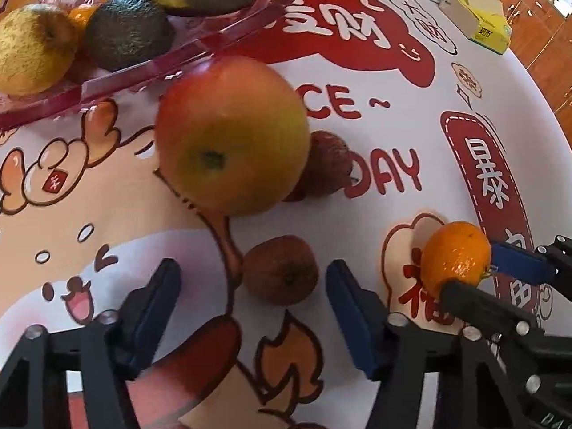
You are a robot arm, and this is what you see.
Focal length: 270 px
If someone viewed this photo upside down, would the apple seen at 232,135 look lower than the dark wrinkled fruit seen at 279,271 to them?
yes
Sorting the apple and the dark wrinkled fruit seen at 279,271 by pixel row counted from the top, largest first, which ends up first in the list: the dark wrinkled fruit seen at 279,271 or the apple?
the dark wrinkled fruit
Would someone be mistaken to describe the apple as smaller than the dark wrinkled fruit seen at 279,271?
yes
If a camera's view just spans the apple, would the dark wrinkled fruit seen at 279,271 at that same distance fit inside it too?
yes
